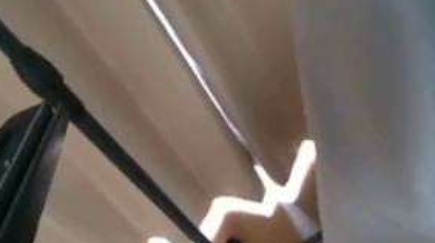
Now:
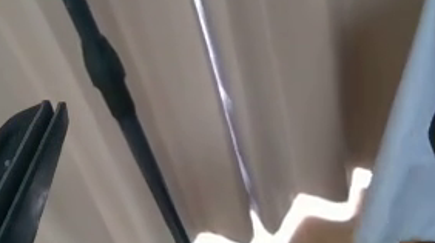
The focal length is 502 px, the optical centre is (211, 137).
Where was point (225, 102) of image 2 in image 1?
[197, 71]
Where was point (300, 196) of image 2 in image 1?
[303, 143]
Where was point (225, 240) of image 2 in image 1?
[239, 200]
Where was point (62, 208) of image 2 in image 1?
[70, 206]
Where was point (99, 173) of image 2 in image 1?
[94, 166]
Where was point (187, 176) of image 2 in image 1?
[181, 150]
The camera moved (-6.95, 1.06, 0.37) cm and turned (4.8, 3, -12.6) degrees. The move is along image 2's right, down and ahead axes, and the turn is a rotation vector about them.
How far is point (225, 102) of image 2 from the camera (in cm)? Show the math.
Match in image 1: (197, 71)
Lens distortion: small
Without the rotation = (197, 71) rotated by (-4.8, -3, 12.6) degrees = (181, 109)
Disparity in x = 181 - 225 = -44 px
Pixels from centre = 181 - 211 = -30 px
Depth = (focal length * move right - pixels from centre * move ahead) / disparity = (502 * (-6.95) - (-30) * 0.37) / (-44) = (-3488.9 - (-11.1)) / (-44) = -3477.8 / (-44) = 79.0 cm
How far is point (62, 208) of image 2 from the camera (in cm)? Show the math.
Match in image 1: (70, 206)
Lens distortion: small
Without the rotation = (70, 206) rotated by (-4.8, -3, 12.6) degrees = (23, 214)
Disparity in x = 23 - 62 = -39 px
Pixels from centre = 23 - 211 = -188 px
Depth = (focal length * move right - pixels from centre * move ahead) / disparity = (502 * (-6.95) - (-188) * 0.37) / (-39) = (-3488.9 - (-69.56)) / (-39) = -3419.34 / (-39) = 87.7 cm
